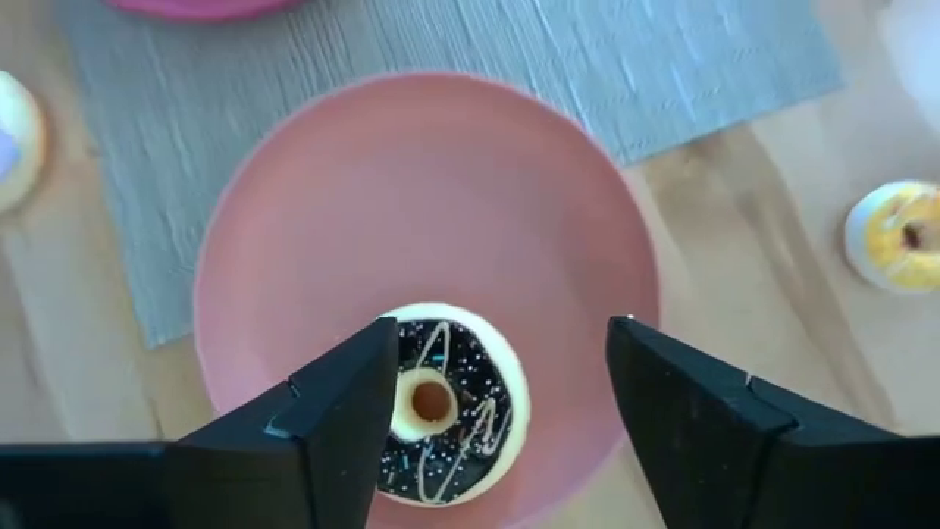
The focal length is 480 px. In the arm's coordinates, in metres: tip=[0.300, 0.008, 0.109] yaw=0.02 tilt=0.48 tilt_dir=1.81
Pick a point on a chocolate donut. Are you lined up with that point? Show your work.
Chocolate donut: at (442, 404)
Where the gripper would land: (519, 331)
Error right in the image ~ -0.032 m
Error up in the image ~ -0.029 m
Image right, in the arm's axes = (cos(yaw), sin(yaw)) = (cos(0.02), sin(0.02)) = (1.000, 0.020)
Image up, in the arm's axes = (-sin(yaw), cos(yaw)) = (-0.020, 1.000)
Move = error right * image right + error up * image up = -0.032 * (1.000, 0.020) + (-0.029) * (-0.020, 1.000) = (-0.031, -0.030) m
Goal = tip + move = (0.300, 0.008) + (-0.031, -0.030) = (0.269, -0.022) m
Length of the move = sqrt((-0.031)**2 + (-0.030)**2) = 0.043 m
Lined up (within 0.02 m)? 0.043 >= 0.02, so no
